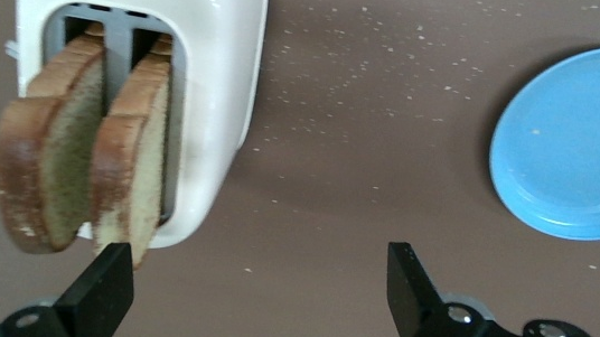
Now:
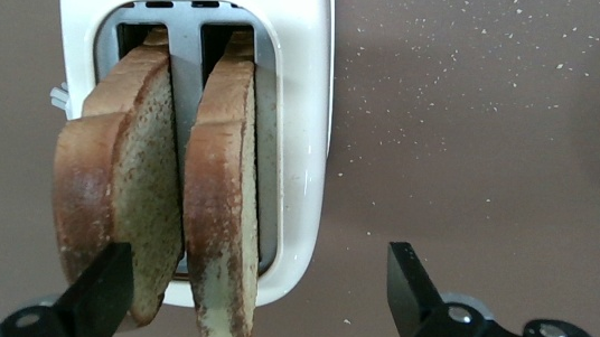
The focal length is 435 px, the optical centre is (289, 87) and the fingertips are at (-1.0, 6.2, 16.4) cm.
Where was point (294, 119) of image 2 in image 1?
[197, 112]
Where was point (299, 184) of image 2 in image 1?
[197, 161]
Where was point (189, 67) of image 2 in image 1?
[120, 59]
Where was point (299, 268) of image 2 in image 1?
[193, 223]
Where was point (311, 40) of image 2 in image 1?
[217, 55]
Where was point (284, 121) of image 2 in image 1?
[189, 113]
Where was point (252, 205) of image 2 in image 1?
[155, 173]
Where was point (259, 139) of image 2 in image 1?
[170, 122]
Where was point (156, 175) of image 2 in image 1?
[81, 141]
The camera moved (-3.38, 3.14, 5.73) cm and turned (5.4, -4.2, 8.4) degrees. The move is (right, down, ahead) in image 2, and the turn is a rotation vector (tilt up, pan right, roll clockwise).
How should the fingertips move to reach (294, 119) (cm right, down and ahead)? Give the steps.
Match in image 1: (197, 112)
Lens distortion: small
Without the rotation = (197, 112) rotated by (-5.4, 4.2, -8.4) degrees = (237, 164)
Disparity in x = 237 - 294 = -57 px
Pixels from centre = 237 - 289 = -52 px
Depth = (focal length * move right - pixels from centre * move ahead) / disparity = (435 * (-3.38) - (-52) * 5.73) / (-57) = (-1470.3 - (-297.96)) / (-57) = -1172.34 / (-57) = 20.6 cm
Right of the camera = (x - centre x) * depth / focal length = (294 - 289) * 20.6 / 435 = 0.2 cm
Down from the camera = (y - centre y) * depth / focal length = (119 - 87) * 20.6 / 435 = 1.5 cm
Offset = (right, down, depth) - fingertips = (0.2, 1.5, 20.6) - (-1.0, 6.2, 16.4) = (1.2, -4.7, 4.2) cm
Would closing now pinch that exact spot? no
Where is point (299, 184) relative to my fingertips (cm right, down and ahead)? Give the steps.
Match in image 1: (197, 161)
Lens distortion: small
Without the rotation = (197, 161) rotated by (-5.4, 4.2, -8.4) degrees = (243, 213)
Disparity in x = 243 - 299 = -56 px
Pixels from centre = 243 - 289 = -46 px
Depth = (focal length * move right - pixels from centre * move ahead) / disparity = (435 * (-3.38) - (-46) * 5.73) / (-56) = (-1470.3 - (-263.58)) / (-56) = -1206.72 / (-56) = 21.5 cm
Right of the camera = (x - centre x) * depth / focal length = (299 - 289) * 21.5 / 435 = 0.5 cm
Down from the camera = (y - centre y) * depth / focal length = (184 - 87) * 21.5 / 435 = 4.8 cm
Offset = (right, down, depth) - fingertips = (0.5, 4.8, 21.5) - (-1.0, 6.2, 16.4) = (1.5, -1.4, 5.1) cm
Would closing now pinch that exact spot? no
